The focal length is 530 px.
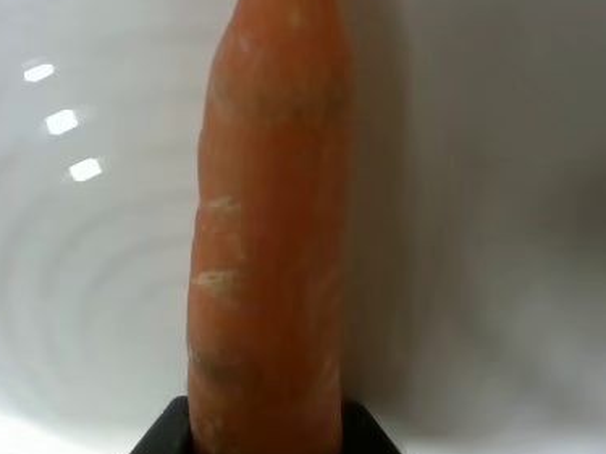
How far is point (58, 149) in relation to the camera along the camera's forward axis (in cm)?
6.9

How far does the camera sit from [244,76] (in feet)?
0.199

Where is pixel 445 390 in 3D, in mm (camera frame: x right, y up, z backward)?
(24, -28, -89)

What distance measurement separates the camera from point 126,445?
0.101m

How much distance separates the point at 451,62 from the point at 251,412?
0.169 feet

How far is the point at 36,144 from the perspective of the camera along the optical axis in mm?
69

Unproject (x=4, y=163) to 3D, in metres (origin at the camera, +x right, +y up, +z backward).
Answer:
(-0.042, 0.009, -0.071)

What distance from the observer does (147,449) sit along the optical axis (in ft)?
0.232

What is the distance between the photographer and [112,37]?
0.062 m

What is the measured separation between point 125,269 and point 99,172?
0.016m

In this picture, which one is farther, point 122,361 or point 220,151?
point 122,361

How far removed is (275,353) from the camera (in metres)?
0.068

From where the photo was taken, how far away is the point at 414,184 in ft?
0.236

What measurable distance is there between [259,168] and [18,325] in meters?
0.054

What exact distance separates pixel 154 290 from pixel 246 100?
3.5 centimetres

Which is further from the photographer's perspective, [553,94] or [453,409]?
[453,409]

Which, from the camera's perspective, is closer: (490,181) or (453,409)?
(490,181)

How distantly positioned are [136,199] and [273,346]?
0.091 feet

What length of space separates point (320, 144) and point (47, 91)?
36mm

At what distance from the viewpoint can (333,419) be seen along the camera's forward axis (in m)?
0.076

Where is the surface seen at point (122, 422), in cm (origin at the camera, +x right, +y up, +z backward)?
(-3.5, -3.8, -9.8)
